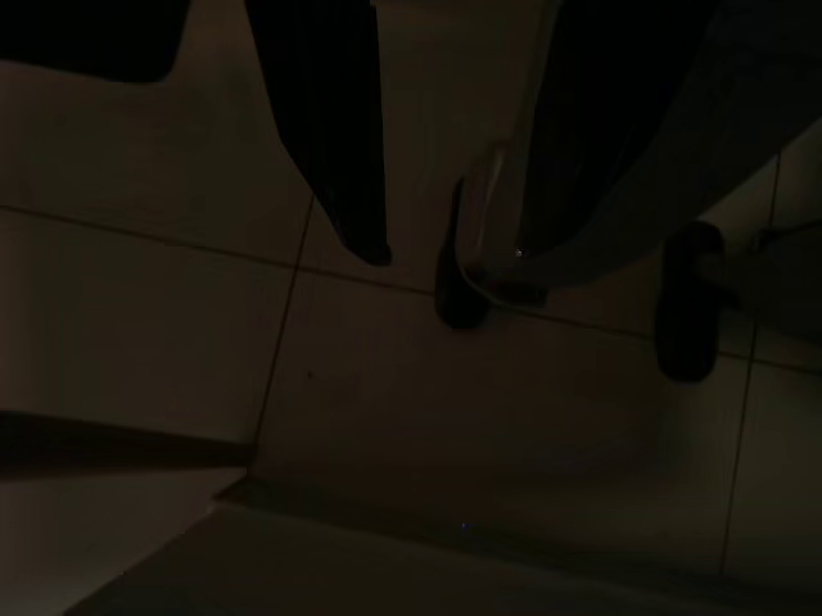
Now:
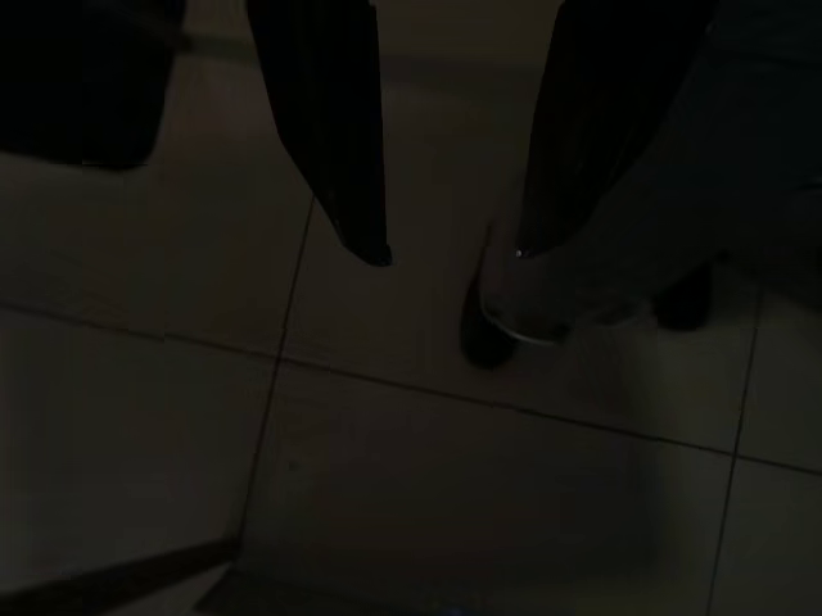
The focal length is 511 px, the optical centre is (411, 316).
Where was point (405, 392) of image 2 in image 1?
[424, 297]
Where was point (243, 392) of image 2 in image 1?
[257, 299]
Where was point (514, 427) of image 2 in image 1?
[534, 332]
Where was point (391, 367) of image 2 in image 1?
[410, 272]
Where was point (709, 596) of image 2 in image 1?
[730, 501]
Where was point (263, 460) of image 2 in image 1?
[278, 368]
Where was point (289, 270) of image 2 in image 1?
hidden
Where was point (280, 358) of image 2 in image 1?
[298, 267]
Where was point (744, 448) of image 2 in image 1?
[760, 353]
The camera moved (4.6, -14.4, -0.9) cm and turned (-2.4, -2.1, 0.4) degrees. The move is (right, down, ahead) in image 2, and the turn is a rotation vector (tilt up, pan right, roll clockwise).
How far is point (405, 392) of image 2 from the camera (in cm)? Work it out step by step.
Same point in image 1: (424, 297)
Lens distortion: small
With the camera's turn undone = (424, 297) rotated by (2.4, 2.1, -0.4) degrees = (443, 275)
Disparity in y = 275 - 392 = -117 px
Pixels from centre = 275 - 316 = -41 px
Depth = (focal length * move down - pixels from centre * move ahead) / disparity = (511 * (-14.4) - (-41) * (-0.9)) / (-117) = (-7358.4 - 36.9) / (-117) = -7395.3 / (-117) = 63.2 cm
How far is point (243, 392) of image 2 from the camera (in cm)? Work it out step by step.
Same point in image 1: (257, 299)
Lens distortion: small
With the camera's turn undone = (257, 299) rotated by (2.4, 2.1, -0.4) degrees = (277, 279)
Disparity in y = 279 - 392 = -113 px
Pixels from centre = 279 - 316 = -37 px
Depth = (focal length * move down - pixels from centre * move ahead) / disparity = (511 * (-14.4) - (-37) * (-0.9)) / (-113) = (-7358.4 - 33.3) / (-113) = -7391.7 / (-113) = 65.4 cm
